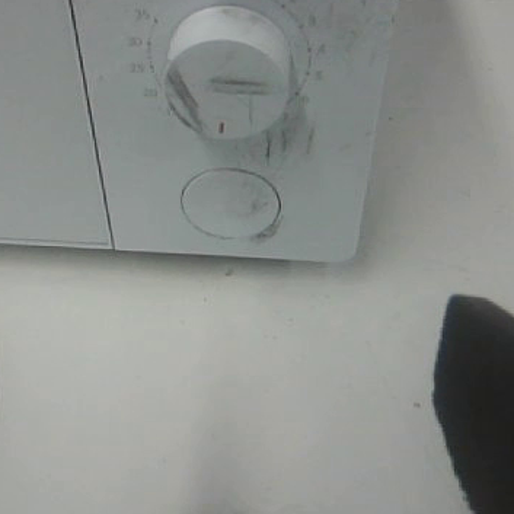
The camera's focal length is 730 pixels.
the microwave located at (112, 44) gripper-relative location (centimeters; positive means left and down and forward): (2.9, -2.6, 11.9)
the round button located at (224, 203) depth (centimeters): 26.2
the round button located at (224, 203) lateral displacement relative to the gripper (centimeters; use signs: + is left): -0.7
